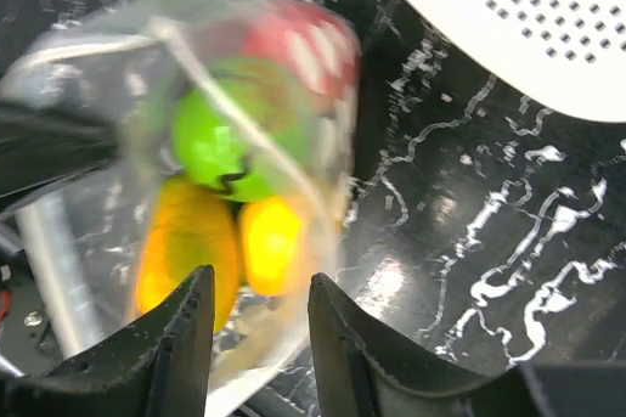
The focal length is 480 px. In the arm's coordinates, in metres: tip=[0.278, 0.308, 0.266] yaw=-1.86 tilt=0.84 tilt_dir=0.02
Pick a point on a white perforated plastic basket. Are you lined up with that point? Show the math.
White perforated plastic basket: pixel (542, 0)
Where the gripper would land if lowered vertically: (362, 218)
Error right in the picture ≈ 0.123 m
Error up in the picture ≈ 0.154 m
Picture right, in the arm's axes = (cos(yaw), sin(yaw)) = (cos(-1.86), sin(-1.86)) = (-0.285, -0.958)
Picture up, in the arm's axes = (-sin(yaw), cos(yaw)) = (0.958, -0.285)
Move = error right × picture right + error up × picture up = 0.123 × (-0.285, -0.958) + 0.154 × (0.958, -0.285) = (0.112, -0.162) m
Goal = tip + move = (0.278, 0.308) + (0.112, -0.162) = (0.390, 0.146) m
Length of the move = √(0.112² + (-0.162)²) = 0.197 m
Lined up (within 0.02 m)? 0.197 ≥ 0.02, so no
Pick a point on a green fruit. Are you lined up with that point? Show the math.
Green fruit: pixel (210, 147)
Where the gripper would land if lowered vertically: (362, 218)
Error right in the picture ≈ -0.055 m
Error up in the picture ≈ 0.048 m
Picture right, in the arm's axes = (cos(yaw), sin(yaw)) = (cos(-1.86), sin(-1.86)) = (-0.285, -0.958)
Picture up, in the arm's axes = (-sin(yaw), cos(yaw)) = (0.958, -0.285)
Move = error right × picture right + error up × picture up = -0.055 × (-0.285, -0.958) + 0.048 × (0.958, -0.285) = (0.062, 0.039) m
Goal = tip + move = (0.278, 0.308) + (0.062, 0.039) = (0.340, 0.347) m
Length of the move = √(0.062² + 0.039²) = 0.073 m
Lined up (within 0.02 m)? 0.073 ≥ 0.02, so no
